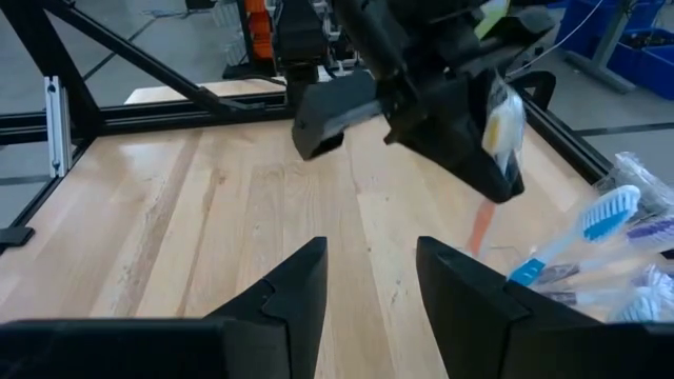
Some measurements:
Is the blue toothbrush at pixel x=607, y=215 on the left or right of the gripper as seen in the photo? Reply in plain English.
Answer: Relative to the gripper, the blue toothbrush at pixel x=607, y=215 is on the right.
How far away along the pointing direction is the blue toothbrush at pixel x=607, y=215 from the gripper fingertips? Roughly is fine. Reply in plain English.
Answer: The gripper's remaining advance to be level with the blue toothbrush at pixel x=607, y=215 is 46 mm.
